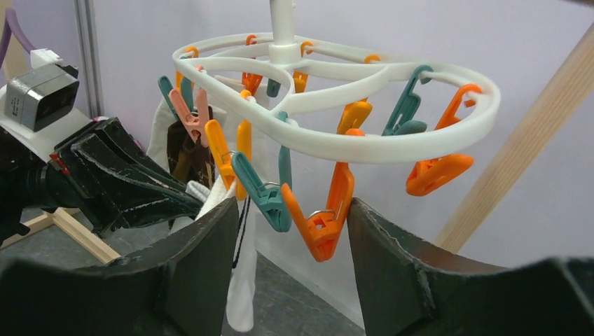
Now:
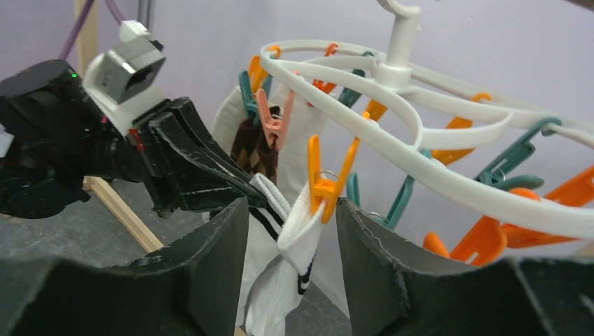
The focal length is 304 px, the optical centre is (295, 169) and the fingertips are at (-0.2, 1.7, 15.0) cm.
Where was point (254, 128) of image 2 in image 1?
[182, 129]
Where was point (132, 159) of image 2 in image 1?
[61, 184]
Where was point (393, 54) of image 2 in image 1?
[277, 33]
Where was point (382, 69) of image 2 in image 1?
[271, 49]
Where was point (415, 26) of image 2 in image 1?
[290, 3]
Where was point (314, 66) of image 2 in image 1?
[219, 59]
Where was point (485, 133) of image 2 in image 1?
[352, 88]
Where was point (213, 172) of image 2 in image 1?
[147, 186]
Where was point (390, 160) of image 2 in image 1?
[261, 130]
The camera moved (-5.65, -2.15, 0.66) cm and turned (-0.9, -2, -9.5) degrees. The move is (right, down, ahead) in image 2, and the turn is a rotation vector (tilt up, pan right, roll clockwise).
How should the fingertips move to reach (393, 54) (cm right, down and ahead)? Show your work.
In image 1: (277, 33)
Lens distortion: small
Without the rotation = (277, 33) rotated by (0.9, 2, 9.5) degrees = (311, 27)
Disparity in x = 311 - 393 = -82 px
Pixels from centre = 311 - 295 = 16 px
Depth = (focal length * move right - pixels from centre * move ahead) / disparity = (304 * (-5.65) - 16 * 0.66) / (-82) = (-1717.6 - 10.56) / (-82) = -1728.16 / (-82) = 21.1 cm
Right of the camera = (x - centre x) * depth / focal length = (393 - 295) * 21.1 / 304 = 6.8 cm
Down from the camera = (y - centre y) * depth / focal length = (54 - 169) * 21.1 / 304 = -8.0 cm
Offset = (right, down, depth) - fingertips = (6.8, -8.0, 21.1) - (-0.2, 1.7, 15.0) = (7.0, -9.7, 6.1) cm
Is that point where the fingertips would close? no
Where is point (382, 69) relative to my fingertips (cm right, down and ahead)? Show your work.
In image 1: (271, 49)
Lens distortion: small
Without the rotation = (271, 49) rotated by (0.9, 2, 9.5) degrees = (302, 42)
Disparity in x = 302 - 382 = -80 px
Pixels from centre = 302 - 295 = 7 px
Depth = (focal length * move right - pixels from centre * move ahead) / disparity = (304 * (-5.65) - 7 * 0.66) / (-80) = (-1717.6 - 4.62) / (-80) = -1722.22 / (-80) = 21.5 cm
Right of the camera = (x - centre x) * depth / focal length = (382 - 295) * 21.5 / 304 = 6.2 cm
Down from the camera = (y - centre y) * depth / focal length = (69 - 169) * 21.5 / 304 = -7.1 cm
Offset = (right, down, depth) - fingertips = (6.2, -7.1, 21.5) - (-0.2, 1.7, 15.0) = (6.4, -8.8, 6.5) cm
Is that point where the fingertips would close? no
